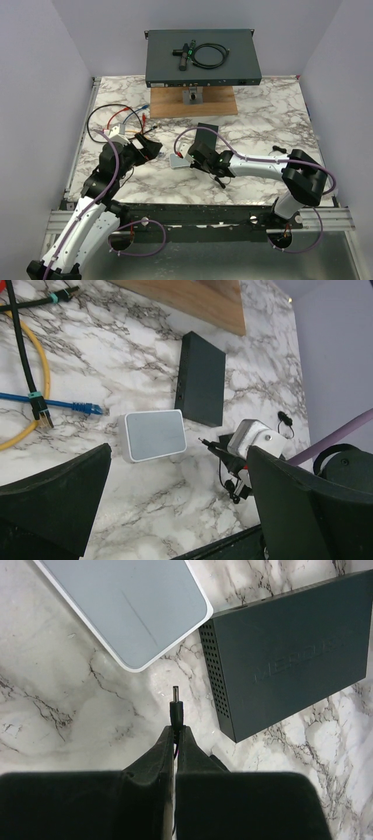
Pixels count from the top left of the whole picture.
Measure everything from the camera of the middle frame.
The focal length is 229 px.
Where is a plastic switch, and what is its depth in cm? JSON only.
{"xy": [154, 435], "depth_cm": 33.8}
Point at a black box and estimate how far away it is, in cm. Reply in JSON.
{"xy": [201, 379], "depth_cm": 41.6}
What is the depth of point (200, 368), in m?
0.419
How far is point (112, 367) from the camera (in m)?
0.330
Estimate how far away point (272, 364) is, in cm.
66.7
